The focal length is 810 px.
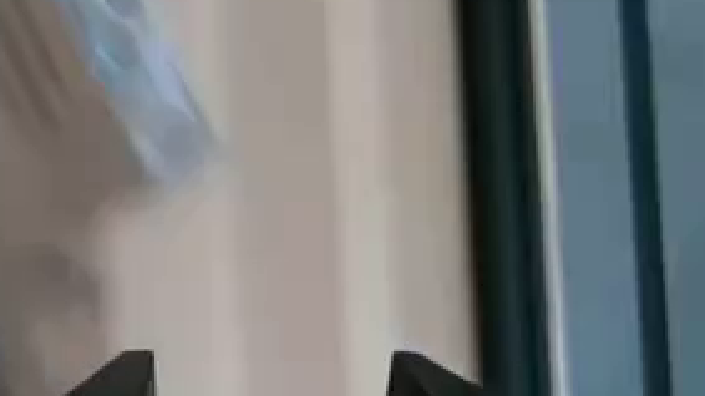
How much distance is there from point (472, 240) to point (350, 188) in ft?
0.184

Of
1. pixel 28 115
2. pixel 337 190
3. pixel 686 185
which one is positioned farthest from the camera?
pixel 686 185

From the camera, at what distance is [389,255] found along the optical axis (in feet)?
1.003

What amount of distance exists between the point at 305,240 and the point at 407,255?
0.042 m

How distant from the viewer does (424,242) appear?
1.029ft

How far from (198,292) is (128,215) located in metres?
0.035

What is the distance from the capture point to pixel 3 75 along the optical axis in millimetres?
243

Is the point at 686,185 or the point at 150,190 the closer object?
the point at 150,190

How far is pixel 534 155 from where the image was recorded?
33.4cm

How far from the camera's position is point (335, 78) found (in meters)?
0.301

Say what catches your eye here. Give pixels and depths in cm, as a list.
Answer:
- black frame rail [492,103]: 32.8 cm

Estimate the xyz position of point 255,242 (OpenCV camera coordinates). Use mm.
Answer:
(-34, 16, 280)

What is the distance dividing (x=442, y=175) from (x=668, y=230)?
4.362 feet

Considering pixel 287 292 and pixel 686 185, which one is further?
pixel 686 185

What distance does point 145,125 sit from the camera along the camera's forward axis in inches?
10.40

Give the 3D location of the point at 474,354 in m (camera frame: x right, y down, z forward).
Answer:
(0.045, 0.061, 0.320)

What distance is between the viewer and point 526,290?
12.84 inches

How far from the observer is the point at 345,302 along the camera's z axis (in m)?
0.295
